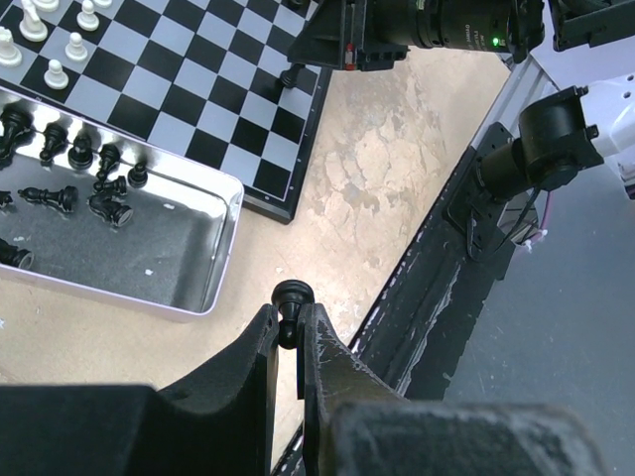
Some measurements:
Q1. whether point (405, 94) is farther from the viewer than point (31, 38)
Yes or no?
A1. Yes

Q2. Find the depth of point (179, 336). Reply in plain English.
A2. Seen from the camera, point (179, 336) lies at a depth of 335 millimeters.

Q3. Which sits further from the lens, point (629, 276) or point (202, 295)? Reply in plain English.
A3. Seen from the camera, of point (202, 295) and point (629, 276) the further one is point (629, 276).

